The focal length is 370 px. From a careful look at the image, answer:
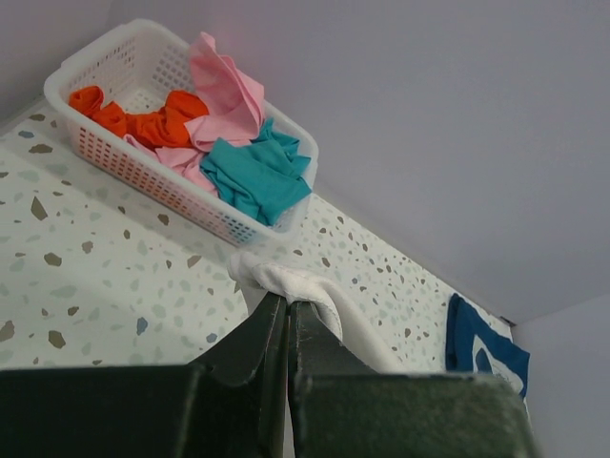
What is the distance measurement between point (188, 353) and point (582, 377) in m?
0.882

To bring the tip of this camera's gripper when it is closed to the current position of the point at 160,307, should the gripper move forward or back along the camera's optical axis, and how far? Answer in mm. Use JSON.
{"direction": "forward", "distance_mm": 316}

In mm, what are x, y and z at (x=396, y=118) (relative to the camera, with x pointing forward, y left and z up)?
(662, -152, 202)

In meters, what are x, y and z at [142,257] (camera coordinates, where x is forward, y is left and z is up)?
(0.483, 0.220, -0.033)

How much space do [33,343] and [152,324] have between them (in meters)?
0.116

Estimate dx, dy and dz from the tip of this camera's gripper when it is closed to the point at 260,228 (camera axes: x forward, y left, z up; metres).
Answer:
(0.342, 0.058, 0.029)

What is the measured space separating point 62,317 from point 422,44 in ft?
1.996

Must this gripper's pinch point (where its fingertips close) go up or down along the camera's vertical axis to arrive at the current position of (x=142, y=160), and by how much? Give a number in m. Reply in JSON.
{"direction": "up", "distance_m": 0.110}

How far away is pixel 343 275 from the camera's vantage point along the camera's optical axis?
699mm

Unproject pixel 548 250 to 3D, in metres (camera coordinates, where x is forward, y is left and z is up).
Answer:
(0.823, -0.531, -0.041)

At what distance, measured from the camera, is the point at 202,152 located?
543 millimetres

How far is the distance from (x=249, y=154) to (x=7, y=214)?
30.6 cm

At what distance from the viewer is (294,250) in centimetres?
65.5

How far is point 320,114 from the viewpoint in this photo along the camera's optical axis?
68.1cm

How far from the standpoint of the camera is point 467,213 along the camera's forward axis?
0.786 meters

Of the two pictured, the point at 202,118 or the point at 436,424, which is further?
the point at 202,118

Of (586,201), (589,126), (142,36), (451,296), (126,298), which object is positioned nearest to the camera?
(126,298)

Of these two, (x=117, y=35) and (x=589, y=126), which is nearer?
(x=117, y=35)

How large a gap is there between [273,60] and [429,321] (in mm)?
597

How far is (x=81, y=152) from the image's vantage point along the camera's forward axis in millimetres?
484

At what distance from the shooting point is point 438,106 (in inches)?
24.97

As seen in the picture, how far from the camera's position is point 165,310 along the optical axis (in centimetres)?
46.5

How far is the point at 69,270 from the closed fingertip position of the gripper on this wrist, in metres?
0.385

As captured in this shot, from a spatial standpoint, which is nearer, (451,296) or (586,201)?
(586,201)

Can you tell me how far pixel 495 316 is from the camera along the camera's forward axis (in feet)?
3.294

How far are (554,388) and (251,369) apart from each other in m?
1.053

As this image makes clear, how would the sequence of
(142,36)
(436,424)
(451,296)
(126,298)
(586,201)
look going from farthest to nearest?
(451,296)
(586,201)
(142,36)
(126,298)
(436,424)
